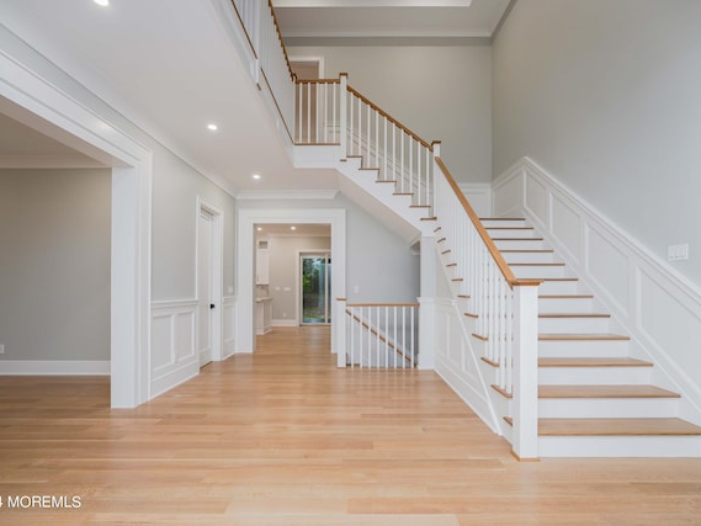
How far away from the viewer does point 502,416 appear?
9.74ft

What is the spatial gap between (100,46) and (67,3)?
424 millimetres

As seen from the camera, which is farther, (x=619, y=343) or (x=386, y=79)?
(x=386, y=79)

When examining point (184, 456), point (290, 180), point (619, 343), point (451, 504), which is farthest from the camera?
point (290, 180)

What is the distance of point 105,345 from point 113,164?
8.31 ft

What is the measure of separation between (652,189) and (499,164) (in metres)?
3.43

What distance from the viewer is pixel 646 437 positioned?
2.60 meters

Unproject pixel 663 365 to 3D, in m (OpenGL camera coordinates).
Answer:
(2.32, -0.76, -2.98)

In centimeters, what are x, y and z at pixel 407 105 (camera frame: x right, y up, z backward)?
(97, 271, -691)

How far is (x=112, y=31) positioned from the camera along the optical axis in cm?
246

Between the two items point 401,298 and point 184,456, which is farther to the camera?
point 401,298

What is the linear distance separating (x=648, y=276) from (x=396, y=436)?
2.32 metres

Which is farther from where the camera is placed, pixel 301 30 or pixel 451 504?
pixel 301 30

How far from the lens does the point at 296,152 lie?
538 cm

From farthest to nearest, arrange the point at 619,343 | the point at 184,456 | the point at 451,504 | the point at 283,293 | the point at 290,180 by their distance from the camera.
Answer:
1. the point at 283,293
2. the point at 290,180
3. the point at 619,343
4. the point at 184,456
5. the point at 451,504

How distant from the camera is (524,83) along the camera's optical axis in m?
5.58

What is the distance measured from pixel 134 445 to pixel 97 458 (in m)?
0.25

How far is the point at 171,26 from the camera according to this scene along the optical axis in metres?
2.41

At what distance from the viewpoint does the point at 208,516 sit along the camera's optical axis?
199cm

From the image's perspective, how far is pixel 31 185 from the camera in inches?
198

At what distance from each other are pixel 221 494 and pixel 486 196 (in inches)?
233

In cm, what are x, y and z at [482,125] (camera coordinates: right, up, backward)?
(224, 235, -685)

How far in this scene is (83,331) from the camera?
197 inches
